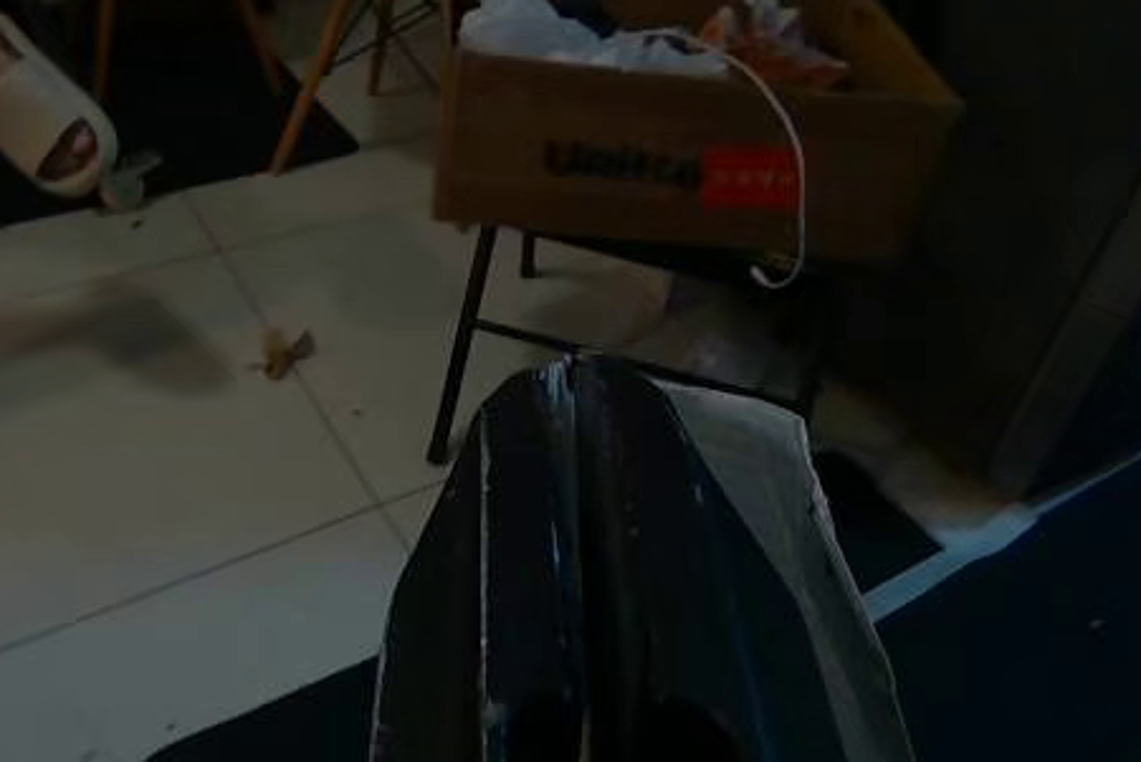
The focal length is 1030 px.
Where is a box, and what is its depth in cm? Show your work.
Location: (567, 150)
Endpoints: (443, 76), (952, 125)
Size in pixels = sqrt((952 - 443)^2 + (125 - 76)^2) = 511 px
Real size: about 43.2 cm
Distance from the camera = focal length * real size / size in pixels = 1030 * 43.2 / 511 = 87.1 cm
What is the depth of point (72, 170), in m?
1.032
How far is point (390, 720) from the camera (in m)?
0.072
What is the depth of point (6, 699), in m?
0.931
